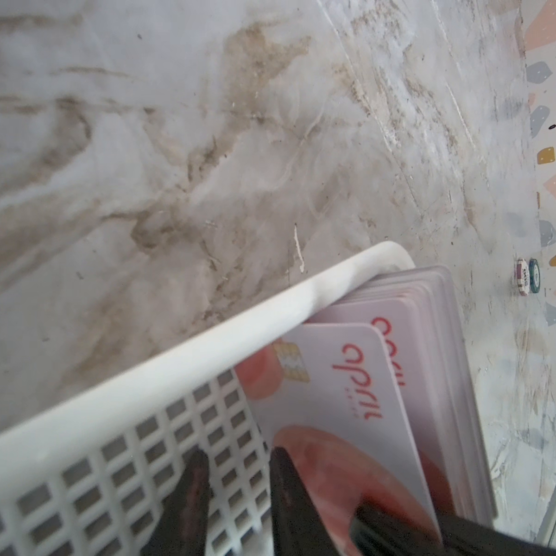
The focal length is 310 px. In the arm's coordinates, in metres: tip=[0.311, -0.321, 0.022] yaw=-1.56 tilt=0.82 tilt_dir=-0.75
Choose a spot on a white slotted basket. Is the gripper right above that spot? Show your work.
White slotted basket: at (63, 487)
Where the gripper would land: (215, 460)
Gap right in the image ≈ -0.045 m
Gap up in the image ≈ 0.005 m (as if seen from straight overhead; perspective puts the point's pixel below the landing spot)
Image right, in the arm's axes = (cos(yaw), sin(yaw)) = (cos(-1.56), sin(-1.56)) = (0.011, -1.000)
Image up, in the arm's axes = (-sin(yaw), cos(yaw)) = (1.000, 0.011)
Move = gap right × image right + gap up × image up = -0.045 × (0.011, -1.000) + 0.005 × (1.000, 0.011) = (0.005, 0.045) m
New position = tip + move = (0.311, -0.321) + (0.005, 0.045) = (0.316, -0.276) m
Distance to move = √(0.005² + 0.045²) = 0.045 m
Lined up (within 0.02 m)? 0.045 ≥ 0.02, so no
